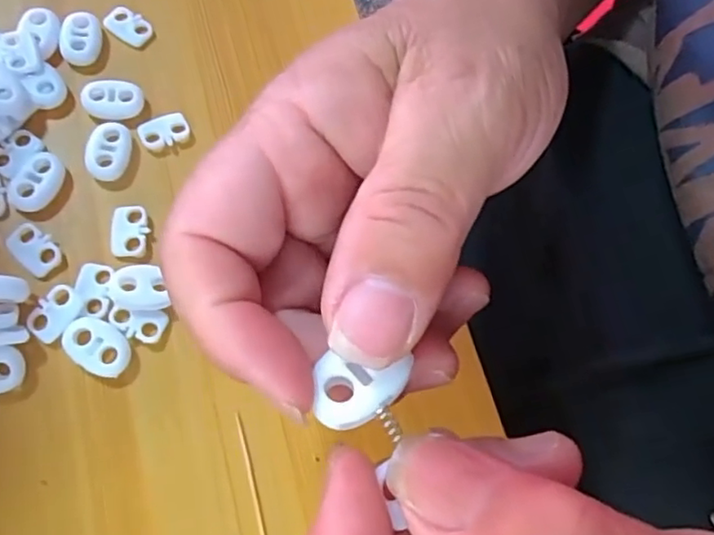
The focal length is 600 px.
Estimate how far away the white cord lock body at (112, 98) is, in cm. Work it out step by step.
Edge pixels: (80, 99), (144, 99)
Real span: about 2.4 cm
Span in pixels = 144 - 80 = 64 px
Distance from the camera = focal length * real span / span in pixels = 600 * 2.4 / 64 = 22.5 cm
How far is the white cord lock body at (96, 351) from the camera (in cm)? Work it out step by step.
Edge pixels: (68, 325), (126, 368)
Real span: about 2.3 cm
Span in pixels = sqrt((126 - 68)^2 + (368 - 325)^2) = 72 px
Distance from the camera = focal length * real span / span in pixels = 600 * 2.3 / 72 = 19.2 cm
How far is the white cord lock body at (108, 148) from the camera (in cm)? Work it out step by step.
Edge pixels: (108, 122), (108, 182)
Real span: about 2.2 cm
Span in pixels = 182 - 122 = 60 px
Distance from the camera = focal length * real span / span in pixels = 600 * 2.2 / 60 = 22.0 cm
